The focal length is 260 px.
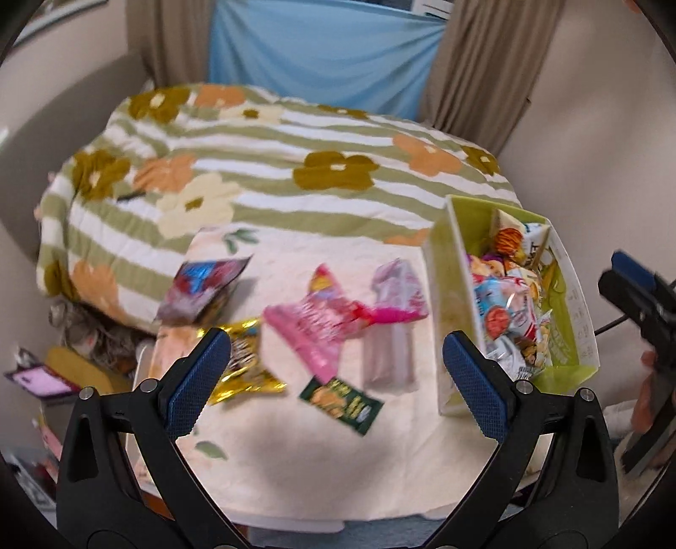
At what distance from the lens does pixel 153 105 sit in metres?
0.767

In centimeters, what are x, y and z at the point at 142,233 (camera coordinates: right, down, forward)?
(-56.6, -7.4, 59.4)

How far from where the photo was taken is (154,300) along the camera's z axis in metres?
0.534

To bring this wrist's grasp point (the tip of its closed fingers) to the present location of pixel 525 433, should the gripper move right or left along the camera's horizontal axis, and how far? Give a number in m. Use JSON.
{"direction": "right", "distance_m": 0.049}

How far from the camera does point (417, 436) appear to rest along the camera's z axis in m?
0.274

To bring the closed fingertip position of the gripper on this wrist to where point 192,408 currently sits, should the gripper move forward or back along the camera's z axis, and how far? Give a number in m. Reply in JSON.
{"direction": "back", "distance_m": 0.064}

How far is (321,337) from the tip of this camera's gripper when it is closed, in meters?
0.164

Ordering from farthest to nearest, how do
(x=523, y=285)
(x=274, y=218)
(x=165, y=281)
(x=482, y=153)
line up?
1. (x=482, y=153)
2. (x=274, y=218)
3. (x=165, y=281)
4. (x=523, y=285)

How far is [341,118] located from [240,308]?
37.65 inches

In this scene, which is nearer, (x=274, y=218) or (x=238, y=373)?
(x=238, y=373)

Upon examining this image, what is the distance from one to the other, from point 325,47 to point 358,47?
18.0 cm

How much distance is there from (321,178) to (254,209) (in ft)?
0.764

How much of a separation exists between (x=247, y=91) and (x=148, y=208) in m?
0.773

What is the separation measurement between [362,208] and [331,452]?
2.017 ft

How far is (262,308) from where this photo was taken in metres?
0.352

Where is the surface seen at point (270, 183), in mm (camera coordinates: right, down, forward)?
(-207, -229, 756)

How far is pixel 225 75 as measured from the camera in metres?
1.149

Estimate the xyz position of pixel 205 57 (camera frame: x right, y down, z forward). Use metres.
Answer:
(-0.731, -1.108, 0.966)

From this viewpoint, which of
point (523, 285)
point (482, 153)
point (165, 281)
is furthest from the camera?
point (482, 153)

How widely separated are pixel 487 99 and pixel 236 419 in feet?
5.491

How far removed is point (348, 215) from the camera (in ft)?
2.319

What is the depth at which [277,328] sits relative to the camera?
1.051 feet

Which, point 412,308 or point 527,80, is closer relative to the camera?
point 412,308

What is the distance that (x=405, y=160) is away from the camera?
2.960 feet

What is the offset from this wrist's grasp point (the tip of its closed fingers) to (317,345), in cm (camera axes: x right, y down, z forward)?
(-2.3, 6.4, 15.5)

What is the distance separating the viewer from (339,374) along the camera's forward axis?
0.315 metres

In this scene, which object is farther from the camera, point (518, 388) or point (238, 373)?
point (238, 373)
